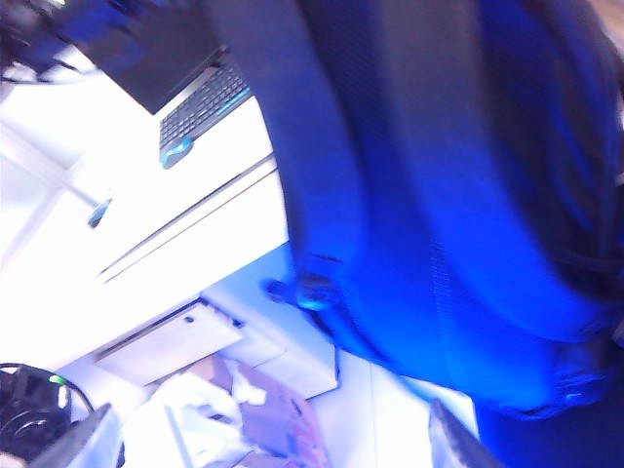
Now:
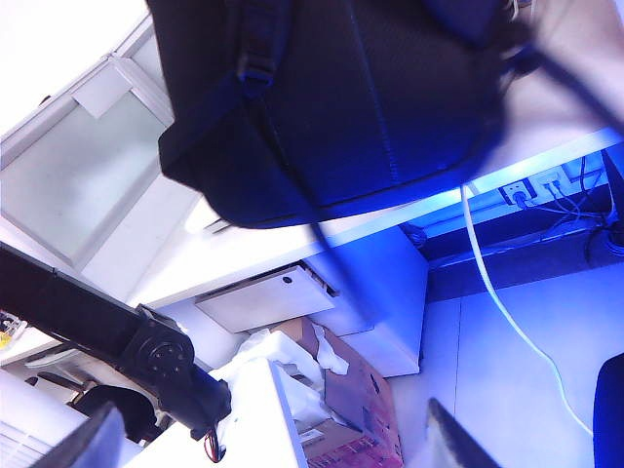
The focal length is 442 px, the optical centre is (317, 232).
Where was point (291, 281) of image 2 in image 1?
[193, 320]
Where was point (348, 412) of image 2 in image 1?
[271, 441]
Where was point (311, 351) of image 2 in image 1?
[225, 387]
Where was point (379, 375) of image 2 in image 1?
[300, 398]
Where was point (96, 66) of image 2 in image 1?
out of view
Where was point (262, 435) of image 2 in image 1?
out of view
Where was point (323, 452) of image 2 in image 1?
out of view
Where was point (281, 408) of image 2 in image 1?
[174, 447]
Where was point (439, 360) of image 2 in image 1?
[354, 371]
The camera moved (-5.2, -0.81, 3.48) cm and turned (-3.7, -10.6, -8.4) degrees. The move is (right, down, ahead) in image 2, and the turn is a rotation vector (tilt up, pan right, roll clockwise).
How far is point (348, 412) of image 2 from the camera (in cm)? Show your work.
Same point in image 1: (271, 441)
Lens distortion: small
With the camera's turn undone = (271, 441) rotated by (3.7, 10.6, 8.4) degrees = (326, 403)
Shift in x = 326 - 348 = -22 px
Pixels from centre = 326 - 317 = 9 px
Depth = (focal length * move right - pixels from centre * move ahead) / shift = (442 * (-5.2) - 9 * 3.48) / (-22) = (-2298.4 - 31.32) / (-22) = -2329.72 / (-22) = 105.9 cm
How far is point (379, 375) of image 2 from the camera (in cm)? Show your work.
Same point in image 1: (300, 398)
Lens distortion: small
With the camera's turn undone = (300, 398) rotated by (3.7, 10.6, 8.4) degrees = (360, 369)
Shift in x = 360 - 379 = -19 px
Pixels from centre = 360 - 317 = 43 px
Depth = (focal length * move right - pixels from centre * move ahead) / shift = (442 * (-5.2) - 43 * 3.48) / (-19) = (-2298.4 - 149.64) / (-19) = -2448.04 / (-19) = 128.8 cm
